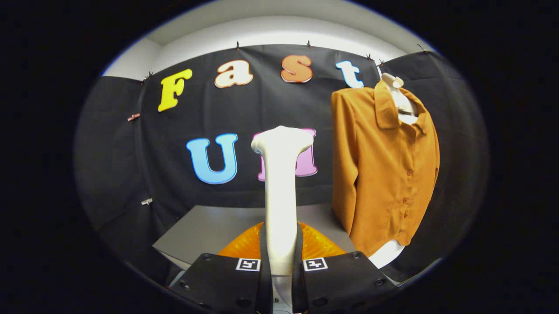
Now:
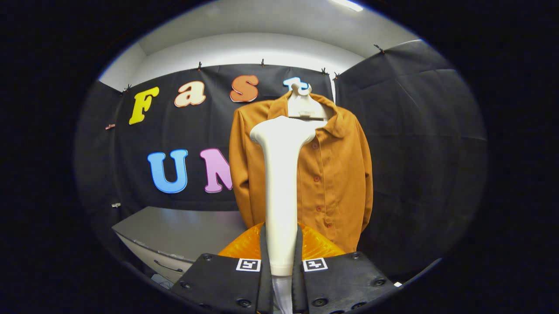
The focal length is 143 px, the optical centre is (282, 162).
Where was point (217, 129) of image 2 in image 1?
[271, 110]
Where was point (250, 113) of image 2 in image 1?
[356, 100]
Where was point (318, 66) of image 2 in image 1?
[363, 51]
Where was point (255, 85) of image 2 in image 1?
[308, 66]
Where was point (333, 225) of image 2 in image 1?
[408, 216]
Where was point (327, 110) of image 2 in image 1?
[413, 105]
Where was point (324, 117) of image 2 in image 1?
[412, 112]
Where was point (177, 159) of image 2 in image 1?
[224, 145]
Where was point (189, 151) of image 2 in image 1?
[239, 135]
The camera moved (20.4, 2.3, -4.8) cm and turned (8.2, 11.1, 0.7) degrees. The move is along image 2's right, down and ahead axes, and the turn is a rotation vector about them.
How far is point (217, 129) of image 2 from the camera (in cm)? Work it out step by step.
Match in image 1: (271, 110)
Lens distortion: too large to triangulate
Depth ≈ 81.8 cm
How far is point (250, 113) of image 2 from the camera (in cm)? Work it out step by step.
Match in image 1: (356, 100)
Lens distortion: too large to triangulate
Depth ≈ 37.6 cm
